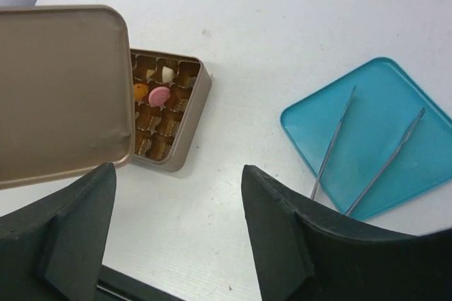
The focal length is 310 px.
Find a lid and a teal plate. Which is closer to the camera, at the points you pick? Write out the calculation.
Lid: at (20, 70), depth ≈ 28.4 cm
Teal plate: at (438, 154), depth ≈ 39.4 cm
Comparison: 28.4 < 39.4
Answer: lid
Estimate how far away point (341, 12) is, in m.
0.504
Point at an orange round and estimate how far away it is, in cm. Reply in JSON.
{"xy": [142, 88], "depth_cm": 54.3}
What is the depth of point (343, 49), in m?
0.482
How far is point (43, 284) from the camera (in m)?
0.071
